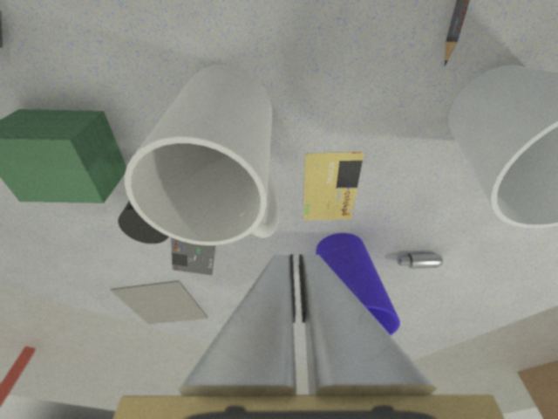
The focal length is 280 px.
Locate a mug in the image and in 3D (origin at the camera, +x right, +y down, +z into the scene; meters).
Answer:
(203, 175), at (-0.059, -0.026, 0.219)

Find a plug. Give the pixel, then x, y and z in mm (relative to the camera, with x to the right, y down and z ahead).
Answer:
(420, 260), at (171, 62, 340)

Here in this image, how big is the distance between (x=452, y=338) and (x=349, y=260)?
0.378 m

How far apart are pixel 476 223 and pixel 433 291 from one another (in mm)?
143

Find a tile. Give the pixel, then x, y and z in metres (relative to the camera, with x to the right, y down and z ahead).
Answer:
(160, 302), at (-0.183, 0.144, 0.436)

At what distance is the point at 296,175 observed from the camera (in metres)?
0.277

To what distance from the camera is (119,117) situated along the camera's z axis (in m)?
0.239

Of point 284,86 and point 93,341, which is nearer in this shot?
point 284,86

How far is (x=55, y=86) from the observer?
0.730 ft

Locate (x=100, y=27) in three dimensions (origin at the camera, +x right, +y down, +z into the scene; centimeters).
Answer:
(-12.4, -12.6, 19.5)

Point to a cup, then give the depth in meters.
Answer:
(359, 276), 0.276 meters

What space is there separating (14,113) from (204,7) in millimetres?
179

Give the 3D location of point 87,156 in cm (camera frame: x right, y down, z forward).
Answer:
(-14.7, -4.0, 21.6)

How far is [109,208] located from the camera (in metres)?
0.309

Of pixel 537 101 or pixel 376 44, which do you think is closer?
pixel 537 101

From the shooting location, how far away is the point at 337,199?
296mm

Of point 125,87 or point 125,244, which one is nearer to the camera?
point 125,87

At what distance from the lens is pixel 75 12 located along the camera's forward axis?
190 mm

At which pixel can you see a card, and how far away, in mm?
[330,184], 283 mm

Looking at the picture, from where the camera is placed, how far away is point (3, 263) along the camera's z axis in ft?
1.239

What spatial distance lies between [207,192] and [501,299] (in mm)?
472

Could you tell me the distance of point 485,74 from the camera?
0.688 ft

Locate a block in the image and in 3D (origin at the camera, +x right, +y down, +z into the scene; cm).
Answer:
(59,156), at (-16.1, -3.9, 20.7)
